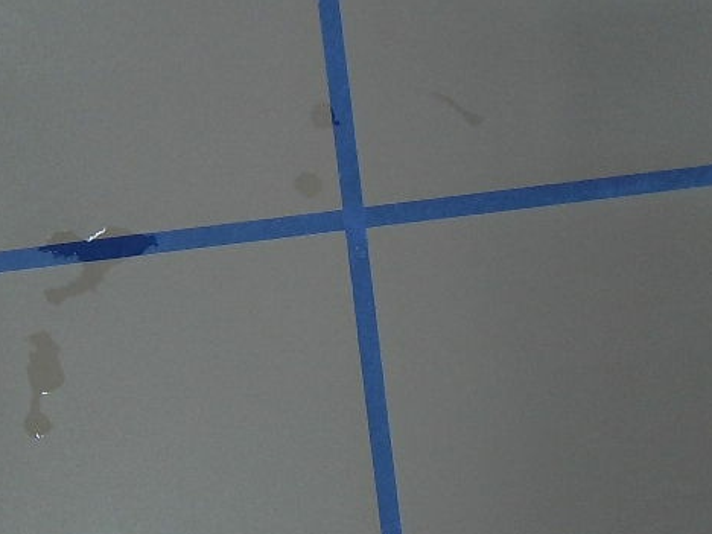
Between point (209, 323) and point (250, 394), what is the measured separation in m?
0.040

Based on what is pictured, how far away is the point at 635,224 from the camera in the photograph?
0.334 meters

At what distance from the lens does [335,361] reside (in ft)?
1.116

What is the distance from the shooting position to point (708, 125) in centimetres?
33.2

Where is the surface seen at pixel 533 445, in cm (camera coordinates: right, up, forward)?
(8.6, -8.6, 33.9)

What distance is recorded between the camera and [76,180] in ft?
1.119

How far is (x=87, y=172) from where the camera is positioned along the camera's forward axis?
1.118ft

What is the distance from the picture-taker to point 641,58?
0.332 meters

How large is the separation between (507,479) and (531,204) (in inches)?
5.25

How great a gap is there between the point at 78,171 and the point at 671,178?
0.281 m

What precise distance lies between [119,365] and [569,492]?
227 millimetres

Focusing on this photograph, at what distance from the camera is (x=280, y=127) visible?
0.337 m

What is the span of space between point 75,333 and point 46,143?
9.2 cm

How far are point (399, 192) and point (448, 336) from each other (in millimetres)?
73

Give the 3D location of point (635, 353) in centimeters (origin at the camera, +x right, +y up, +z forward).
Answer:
(13.3, -4.1, 33.6)

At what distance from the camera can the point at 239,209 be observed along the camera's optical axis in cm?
33.9

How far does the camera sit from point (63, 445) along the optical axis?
1.133 feet

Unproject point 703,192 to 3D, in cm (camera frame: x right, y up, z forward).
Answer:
(16.3, 3.5, 33.3)
